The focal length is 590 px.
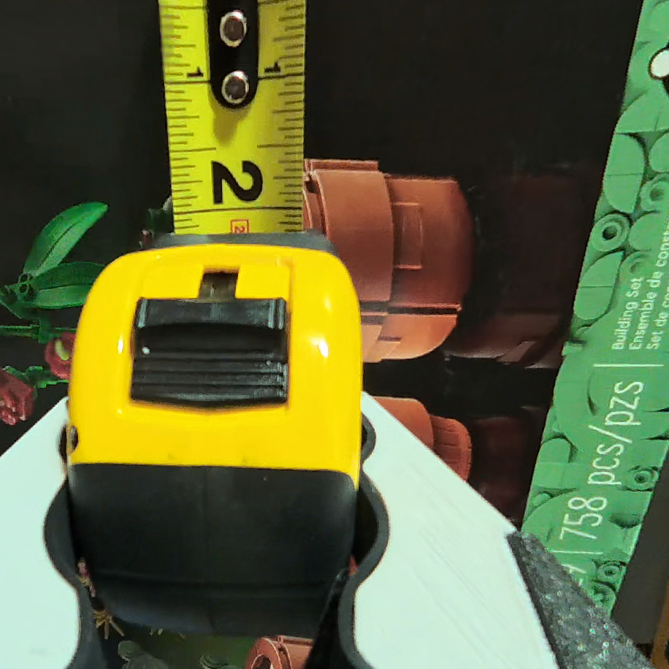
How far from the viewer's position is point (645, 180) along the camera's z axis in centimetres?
15.2

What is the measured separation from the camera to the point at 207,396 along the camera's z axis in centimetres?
8.9

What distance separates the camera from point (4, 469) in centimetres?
9.2

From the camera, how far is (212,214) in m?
0.141

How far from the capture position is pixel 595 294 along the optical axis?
158mm

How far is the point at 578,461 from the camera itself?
0.552ft

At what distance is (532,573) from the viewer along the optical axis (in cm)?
8.4
